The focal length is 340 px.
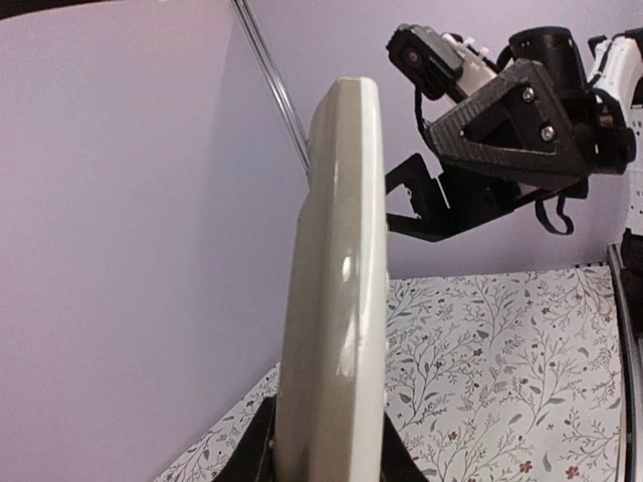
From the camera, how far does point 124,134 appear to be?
58.4cm

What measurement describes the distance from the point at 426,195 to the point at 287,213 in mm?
681

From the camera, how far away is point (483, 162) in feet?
0.41

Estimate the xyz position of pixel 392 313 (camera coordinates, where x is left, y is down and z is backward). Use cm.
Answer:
(-17.4, 18.3, -78.5)

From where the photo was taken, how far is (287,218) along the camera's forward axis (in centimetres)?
89.5

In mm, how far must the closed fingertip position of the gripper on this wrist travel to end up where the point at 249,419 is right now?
628

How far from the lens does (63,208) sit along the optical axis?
0.49 meters

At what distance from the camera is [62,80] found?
480 mm

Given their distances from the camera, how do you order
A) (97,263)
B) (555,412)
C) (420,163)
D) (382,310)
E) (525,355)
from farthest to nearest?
(97,263) → (525,355) → (555,412) → (420,163) → (382,310)

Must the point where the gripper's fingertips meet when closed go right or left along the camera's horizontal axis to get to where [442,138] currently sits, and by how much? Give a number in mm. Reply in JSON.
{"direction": "right", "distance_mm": 49}

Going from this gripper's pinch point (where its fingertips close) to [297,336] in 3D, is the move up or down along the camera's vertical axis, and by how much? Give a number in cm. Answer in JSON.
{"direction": "up", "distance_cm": 2.9}

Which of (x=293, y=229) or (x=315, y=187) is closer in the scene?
(x=315, y=187)

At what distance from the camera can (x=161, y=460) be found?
1.770ft

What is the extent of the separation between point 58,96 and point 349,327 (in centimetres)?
69.8

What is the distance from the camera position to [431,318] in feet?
2.30

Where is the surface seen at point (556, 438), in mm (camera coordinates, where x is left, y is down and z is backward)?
(-312, 265, -321)

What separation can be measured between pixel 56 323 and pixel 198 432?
0.36 m

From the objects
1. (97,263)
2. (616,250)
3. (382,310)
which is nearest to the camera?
(382,310)

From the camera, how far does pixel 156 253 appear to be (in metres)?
0.62

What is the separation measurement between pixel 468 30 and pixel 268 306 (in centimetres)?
78.4

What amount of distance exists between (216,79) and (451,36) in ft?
2.33

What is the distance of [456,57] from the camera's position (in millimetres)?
195

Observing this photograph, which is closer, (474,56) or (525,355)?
(474,56)

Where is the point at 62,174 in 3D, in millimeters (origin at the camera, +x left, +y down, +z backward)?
(455, -111, -487)

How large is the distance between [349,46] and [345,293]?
84.2cm

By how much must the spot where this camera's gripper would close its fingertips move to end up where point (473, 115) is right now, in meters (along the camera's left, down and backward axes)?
(-0.066, -0.103, -0.037)
